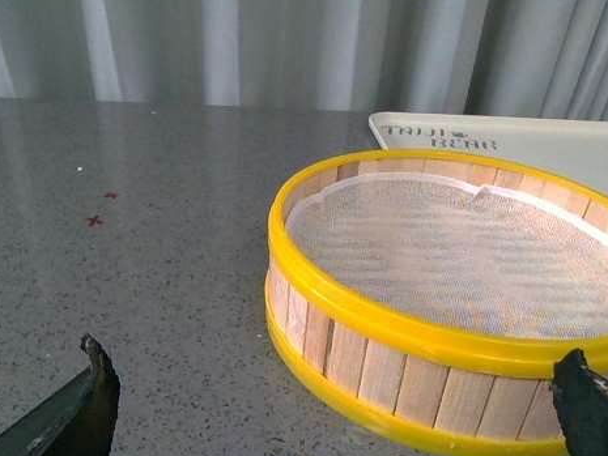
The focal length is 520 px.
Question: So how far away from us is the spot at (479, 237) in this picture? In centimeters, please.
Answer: 35.7

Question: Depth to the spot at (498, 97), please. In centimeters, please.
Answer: 73.1

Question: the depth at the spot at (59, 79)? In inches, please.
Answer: 27.9

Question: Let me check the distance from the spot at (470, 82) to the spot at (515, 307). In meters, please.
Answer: 0.505

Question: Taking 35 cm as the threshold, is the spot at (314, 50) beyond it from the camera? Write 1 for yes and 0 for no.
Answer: 1

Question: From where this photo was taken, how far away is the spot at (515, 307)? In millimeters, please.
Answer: 287

